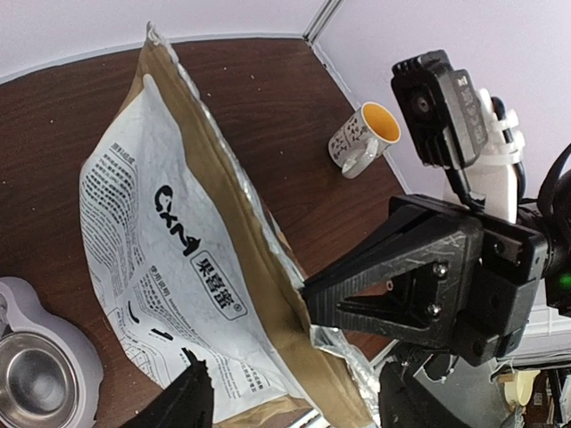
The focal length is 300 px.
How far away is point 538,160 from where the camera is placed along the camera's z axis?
1.401ft

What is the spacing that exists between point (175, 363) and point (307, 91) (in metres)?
0.581

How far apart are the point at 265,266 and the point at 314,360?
0.167 feet

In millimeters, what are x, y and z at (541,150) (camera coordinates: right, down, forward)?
(460, -135, 417)

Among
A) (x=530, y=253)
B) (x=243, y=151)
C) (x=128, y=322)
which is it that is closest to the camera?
(x=530, y=253)

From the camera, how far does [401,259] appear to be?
124mm

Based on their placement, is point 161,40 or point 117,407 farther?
point 117,407

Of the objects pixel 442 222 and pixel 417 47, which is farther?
pixel 417 47

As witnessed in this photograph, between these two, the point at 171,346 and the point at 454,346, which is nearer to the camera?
the point at 454,346

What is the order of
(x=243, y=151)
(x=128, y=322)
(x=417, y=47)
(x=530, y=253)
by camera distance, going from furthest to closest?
(x=417, y=47), (x=243, y=151), (x=128, y=322), (x=530, y=253)

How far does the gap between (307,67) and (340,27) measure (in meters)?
0.158

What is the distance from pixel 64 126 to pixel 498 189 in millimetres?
540

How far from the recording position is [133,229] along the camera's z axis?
0.586 feet

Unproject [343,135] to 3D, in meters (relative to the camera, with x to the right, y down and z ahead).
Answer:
(0.090, -0.156, 0.516)

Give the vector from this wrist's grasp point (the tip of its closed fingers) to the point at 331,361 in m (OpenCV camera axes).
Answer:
(0.017, 0.012, 0.038)

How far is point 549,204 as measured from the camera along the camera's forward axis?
135 millimetres

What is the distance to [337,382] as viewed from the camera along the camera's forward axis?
0.428 ft

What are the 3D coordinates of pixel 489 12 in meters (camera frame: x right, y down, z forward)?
(0.368, -0.394, 0.386)

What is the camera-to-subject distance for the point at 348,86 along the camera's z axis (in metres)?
0.710

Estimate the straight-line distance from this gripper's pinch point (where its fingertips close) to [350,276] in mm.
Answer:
51

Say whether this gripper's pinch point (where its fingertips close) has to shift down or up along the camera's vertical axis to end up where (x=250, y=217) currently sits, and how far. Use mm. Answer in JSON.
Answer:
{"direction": "up", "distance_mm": 55}

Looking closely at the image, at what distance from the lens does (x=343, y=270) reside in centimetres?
13.2

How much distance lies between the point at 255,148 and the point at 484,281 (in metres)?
0.439

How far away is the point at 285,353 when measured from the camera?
0.137 m

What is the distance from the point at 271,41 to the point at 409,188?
0.481m

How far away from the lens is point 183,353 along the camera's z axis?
0.205 meters

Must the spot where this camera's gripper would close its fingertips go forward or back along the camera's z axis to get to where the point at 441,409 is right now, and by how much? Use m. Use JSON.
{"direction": "back", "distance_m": 0.033}
